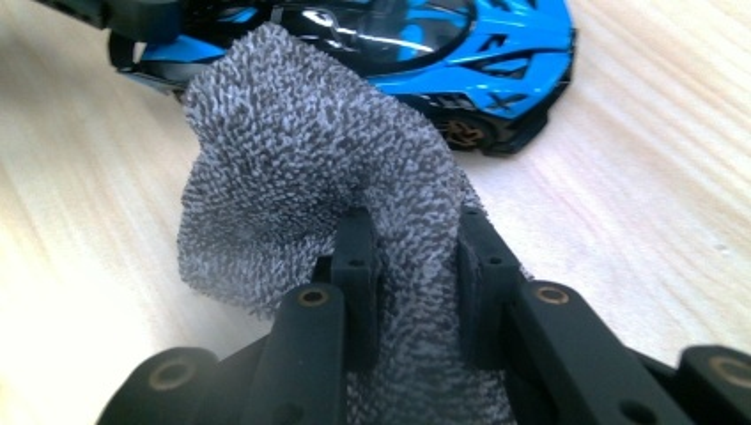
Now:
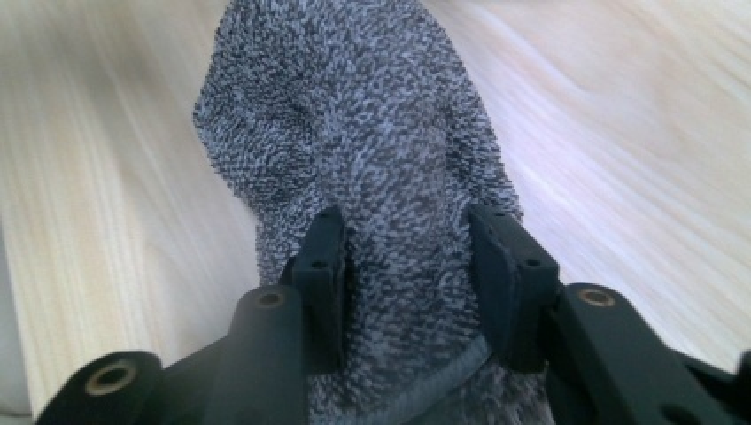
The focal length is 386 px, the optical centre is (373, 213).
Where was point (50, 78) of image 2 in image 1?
out of view
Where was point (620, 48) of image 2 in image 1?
[571, 253]
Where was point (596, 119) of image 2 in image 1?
hidden
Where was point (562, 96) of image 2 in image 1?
hidden
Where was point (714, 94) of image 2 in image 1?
[666, 318]
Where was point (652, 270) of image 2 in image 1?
out of view
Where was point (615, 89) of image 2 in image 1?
hidden
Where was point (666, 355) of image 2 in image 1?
on the gripper
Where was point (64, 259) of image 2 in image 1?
out of view
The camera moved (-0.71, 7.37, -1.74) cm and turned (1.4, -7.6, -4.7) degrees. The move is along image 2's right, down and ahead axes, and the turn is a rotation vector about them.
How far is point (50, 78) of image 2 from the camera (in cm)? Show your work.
Match in image 1: out of view, so can't triangulate
Depth by eye: about 21.2 cm
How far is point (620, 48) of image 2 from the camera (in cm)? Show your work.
Match in image 1: (571, 253)
Lens distortion: small
Without the rotation = (571, 253) rotated by (-1.4, 7.6, 4.7) degrees = (637, 286)
Parallax in y = 286 - 48 = 238 px
Pixels from centre = 286 - 213 = 73 px
Depth = (focal length * move down - pixels from centre * move ahead) / parallax = (386 * 7.37 - 73 * (-1.74)) / 238 = (2844.82 - (-127.02)) / 238 = 2971.84 / 238 = 12.5 cm
